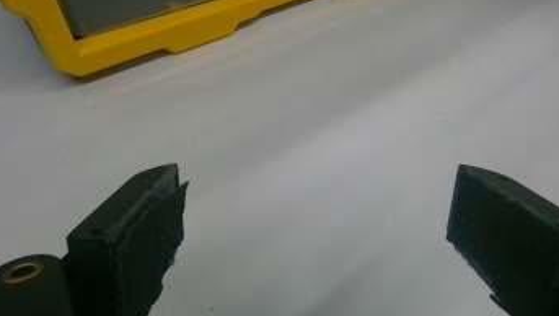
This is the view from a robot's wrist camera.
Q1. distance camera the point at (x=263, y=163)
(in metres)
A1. Somewhere near 0.213 metres.

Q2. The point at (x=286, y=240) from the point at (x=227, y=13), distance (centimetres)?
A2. Straight line: 18.8 centimetres.

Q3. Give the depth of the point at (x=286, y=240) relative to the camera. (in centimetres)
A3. The point at (x=286, y=240) sits about 18.2 centimetres away.

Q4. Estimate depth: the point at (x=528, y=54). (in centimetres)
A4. 30.5 centimetres, roughly.

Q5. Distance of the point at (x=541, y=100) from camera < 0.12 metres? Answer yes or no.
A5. No.

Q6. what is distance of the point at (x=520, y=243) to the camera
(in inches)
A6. The camera is 2.8 inches from the point at (x=520, y=243).

